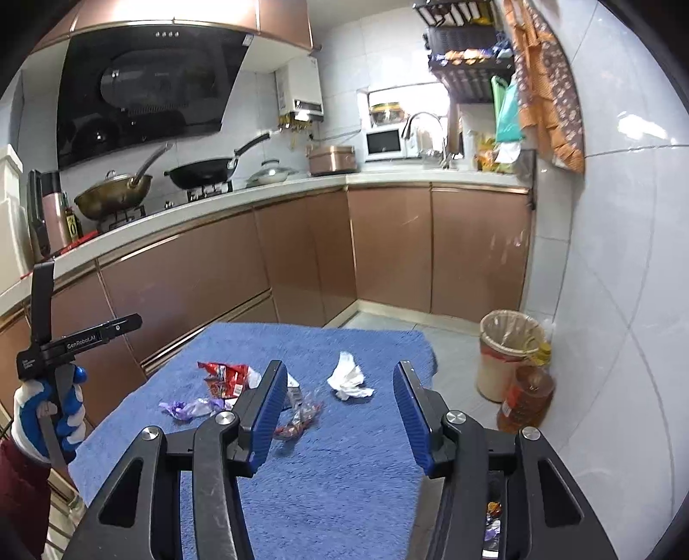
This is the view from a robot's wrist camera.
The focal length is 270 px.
As seen in the photo, which lies farther from the camera: the crumpled tissue at (348, 379) or the oil bottle at (523, 398)?
The oil bottle.
Give me the depth of the spot at pixel (555, 197). Answer in cm. Round it.
63 cm.
How much distance separates the camera from the lined basket at (508, 357), in cm? Round it.
72 cm.
In three-dimensional space, how far apart are the lined basket at (508, 357) and the crumpled tissue at (348, 379), in cm? Round it.
62 cm.
How far is the spot at pixel (491, 105) from where the picture was taken, in cm? Round it.
106 cm.
what depth is the spot at pixel (347, 238) at
Answer in cm. Round it.
138 cm.
How far is the spot at pixel (457, 159) from where the picture was taken, in cm? Round it.
134 cm.
